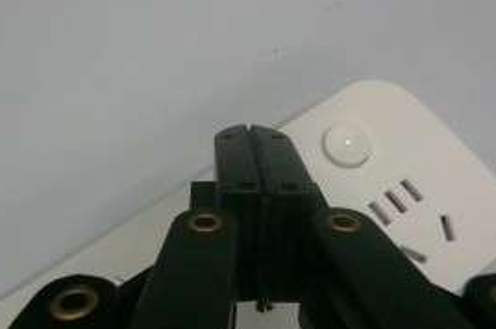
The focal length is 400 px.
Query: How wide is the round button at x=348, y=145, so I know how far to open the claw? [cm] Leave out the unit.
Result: 1.6
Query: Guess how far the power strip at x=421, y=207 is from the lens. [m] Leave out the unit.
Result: 0.122
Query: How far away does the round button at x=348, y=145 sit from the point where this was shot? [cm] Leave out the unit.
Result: 12.9
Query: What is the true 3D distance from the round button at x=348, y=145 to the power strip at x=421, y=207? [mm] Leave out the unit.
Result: 29
